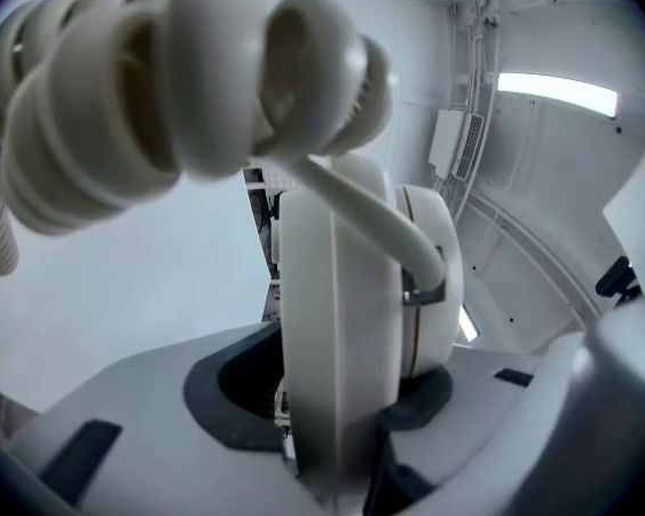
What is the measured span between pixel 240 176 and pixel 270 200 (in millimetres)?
2403

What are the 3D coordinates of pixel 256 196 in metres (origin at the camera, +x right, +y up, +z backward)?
(-1.025, 0.936, -2.466)

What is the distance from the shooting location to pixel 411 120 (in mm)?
2007

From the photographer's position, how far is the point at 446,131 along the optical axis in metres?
1.721

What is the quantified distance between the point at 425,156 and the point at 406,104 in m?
0.919

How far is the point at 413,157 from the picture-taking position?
2423 mm

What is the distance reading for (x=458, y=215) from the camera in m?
2.020

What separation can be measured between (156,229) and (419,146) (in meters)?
3.287

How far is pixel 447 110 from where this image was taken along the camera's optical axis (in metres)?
1.572

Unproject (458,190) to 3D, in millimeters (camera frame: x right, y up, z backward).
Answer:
(2205, 1032, -2259)

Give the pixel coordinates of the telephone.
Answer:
(337, 331)

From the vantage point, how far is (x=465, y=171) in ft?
5.659

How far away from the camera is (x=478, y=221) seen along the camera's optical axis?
2271 mm

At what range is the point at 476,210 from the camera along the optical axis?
205.8 cm

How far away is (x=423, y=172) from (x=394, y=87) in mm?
1480
